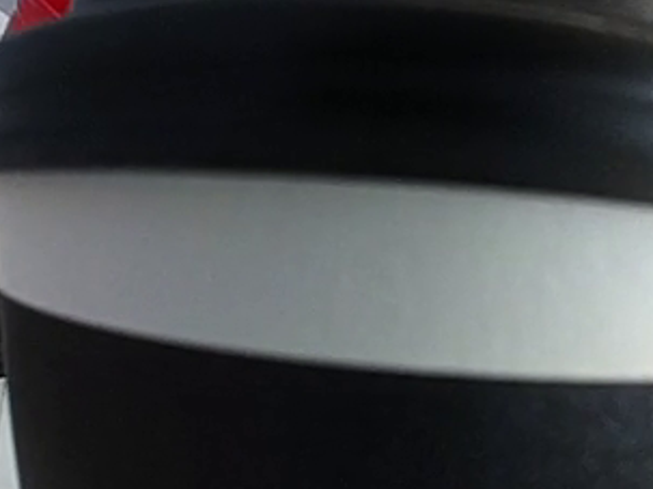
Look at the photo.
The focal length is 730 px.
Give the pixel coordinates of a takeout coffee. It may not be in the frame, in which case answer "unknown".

(376,449)

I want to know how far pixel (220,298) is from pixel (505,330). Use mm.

About 16 millimetres

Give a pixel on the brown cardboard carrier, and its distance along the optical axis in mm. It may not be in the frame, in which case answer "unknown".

unknown

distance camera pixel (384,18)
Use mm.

About 36 millimetres

